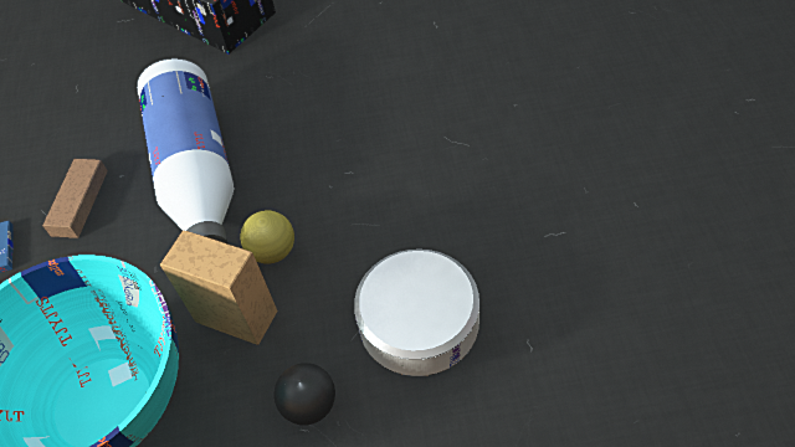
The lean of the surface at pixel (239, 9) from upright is 0°.
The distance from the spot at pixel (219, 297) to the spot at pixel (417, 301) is 13 centimetres.
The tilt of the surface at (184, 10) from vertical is 0°.
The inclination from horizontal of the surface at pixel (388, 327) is 0°.
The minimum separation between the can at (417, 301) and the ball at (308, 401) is 3 centimetres.
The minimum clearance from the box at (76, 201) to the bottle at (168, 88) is 4 centimetres.
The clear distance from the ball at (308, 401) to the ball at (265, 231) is 9 centimetres.
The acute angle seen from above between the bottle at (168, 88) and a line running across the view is 72°.
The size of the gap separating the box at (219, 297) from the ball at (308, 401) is 4 centimetres.
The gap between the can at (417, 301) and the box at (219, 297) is 6 centimetres.
